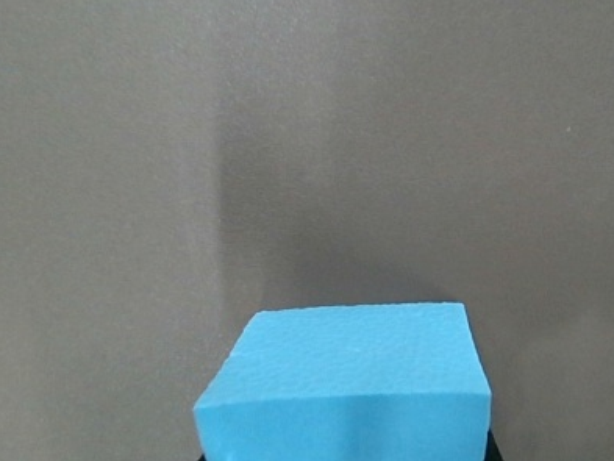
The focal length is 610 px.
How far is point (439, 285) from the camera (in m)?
0.18
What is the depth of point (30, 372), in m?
0.18
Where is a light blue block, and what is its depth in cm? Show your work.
Location: (342, 416)
Edges: (202, 445), (485, 445)
Span in the image = 485 − 202 = 283 px
Physical span ≈ 5.7 cm
Distance = focal length × physical span ÷ span in the image = 610 × 5.7 ÷ 283 = 12.3 cm
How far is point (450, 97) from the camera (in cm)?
16.8
